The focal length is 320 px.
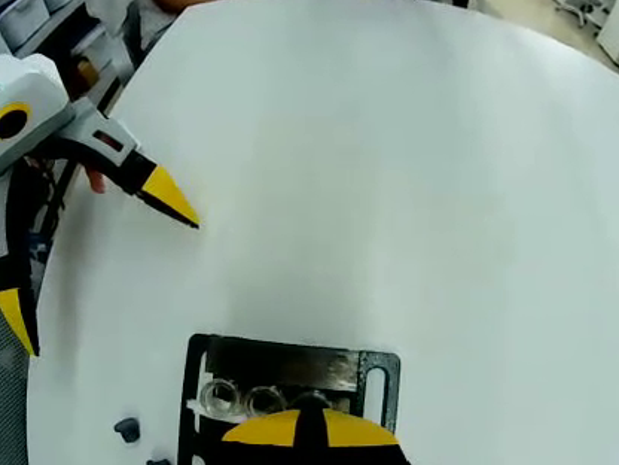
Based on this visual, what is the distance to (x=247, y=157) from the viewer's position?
26.1 centimetres

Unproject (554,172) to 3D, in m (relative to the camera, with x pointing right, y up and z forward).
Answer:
(0.243, 0.067, 0.242)

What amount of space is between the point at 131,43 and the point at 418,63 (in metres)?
0.840

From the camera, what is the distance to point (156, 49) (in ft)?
1.204

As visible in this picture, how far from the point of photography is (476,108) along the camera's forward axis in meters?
0.276

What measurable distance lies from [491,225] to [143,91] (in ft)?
1.305

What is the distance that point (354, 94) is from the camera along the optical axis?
0.287 meters

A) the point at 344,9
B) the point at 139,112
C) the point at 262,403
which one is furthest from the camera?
the point at 344,9

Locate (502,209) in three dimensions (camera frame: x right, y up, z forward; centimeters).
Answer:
(15.9, 2.3, 22.7)

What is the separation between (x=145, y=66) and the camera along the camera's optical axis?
0.350 m

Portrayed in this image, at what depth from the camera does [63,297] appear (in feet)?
0.716

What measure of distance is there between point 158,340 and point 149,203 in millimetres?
98

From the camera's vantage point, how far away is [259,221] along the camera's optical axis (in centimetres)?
23.4

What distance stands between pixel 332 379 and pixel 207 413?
0.068 m

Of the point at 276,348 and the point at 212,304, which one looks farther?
the point at 212,304

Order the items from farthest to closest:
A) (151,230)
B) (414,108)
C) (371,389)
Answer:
(414,108) > (151,230) > (371,389)

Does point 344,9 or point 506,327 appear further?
point 344,9

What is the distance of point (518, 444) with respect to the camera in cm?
15.0

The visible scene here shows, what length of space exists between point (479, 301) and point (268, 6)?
0.478 meters

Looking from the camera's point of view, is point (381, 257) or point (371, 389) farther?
point (381, 257)

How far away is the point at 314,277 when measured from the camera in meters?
0.213

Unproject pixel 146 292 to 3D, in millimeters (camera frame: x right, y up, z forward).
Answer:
(-125, -44, 216)

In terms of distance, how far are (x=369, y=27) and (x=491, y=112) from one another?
0.193 meters
